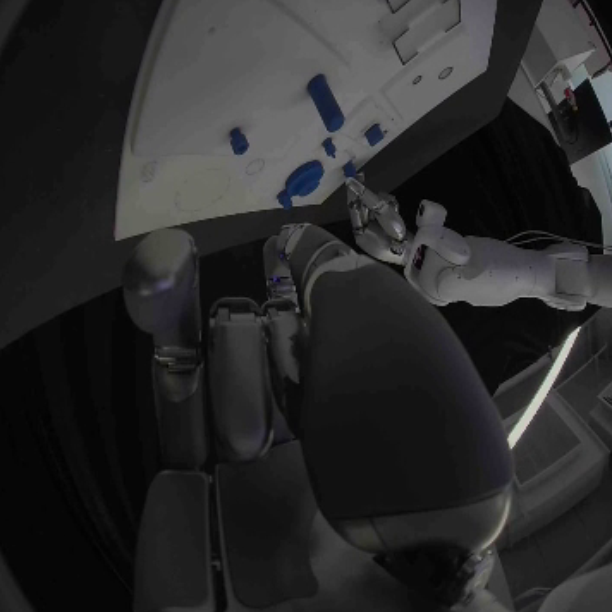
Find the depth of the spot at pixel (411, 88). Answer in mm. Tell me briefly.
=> Somewhere near 215mm.
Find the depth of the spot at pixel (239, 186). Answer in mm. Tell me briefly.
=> Somewhere near 253mm.
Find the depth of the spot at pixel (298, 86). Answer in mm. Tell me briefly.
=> Somewhere near 147mm.
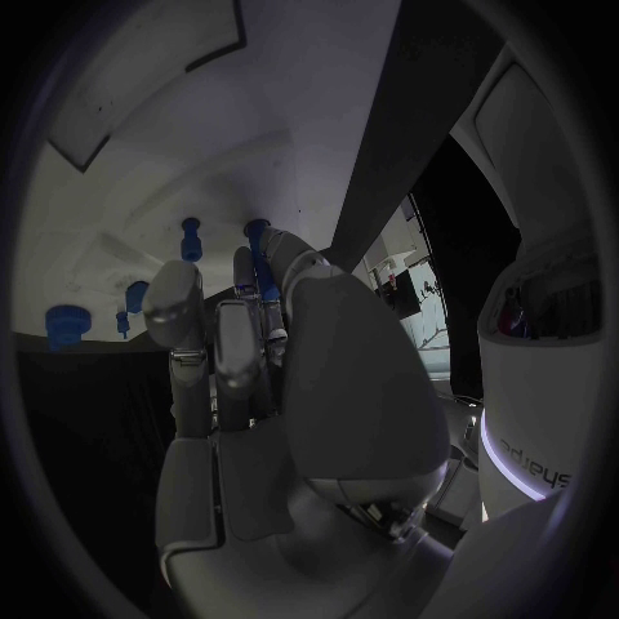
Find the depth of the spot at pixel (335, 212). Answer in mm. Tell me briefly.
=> Somewhere near 163mm.
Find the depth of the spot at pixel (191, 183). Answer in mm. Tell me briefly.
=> Somewhere near 70mm.
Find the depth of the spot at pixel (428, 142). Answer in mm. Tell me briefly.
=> Somewhere near 101mm.
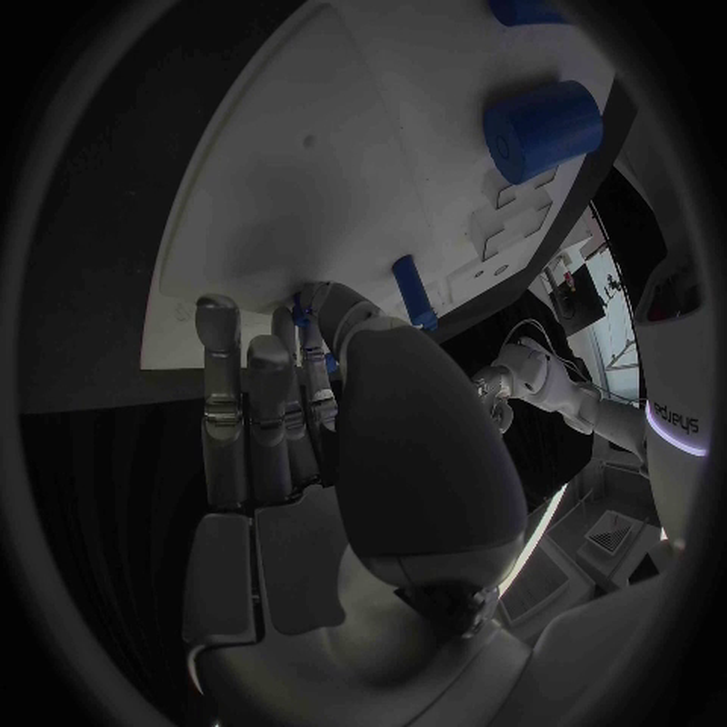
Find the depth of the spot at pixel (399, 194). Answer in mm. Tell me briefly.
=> Somewhere near 81mm.
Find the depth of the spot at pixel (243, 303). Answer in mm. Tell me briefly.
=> Somewhere near 98mm.
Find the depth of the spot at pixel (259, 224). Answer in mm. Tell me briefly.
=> Somewhere near 65mm.
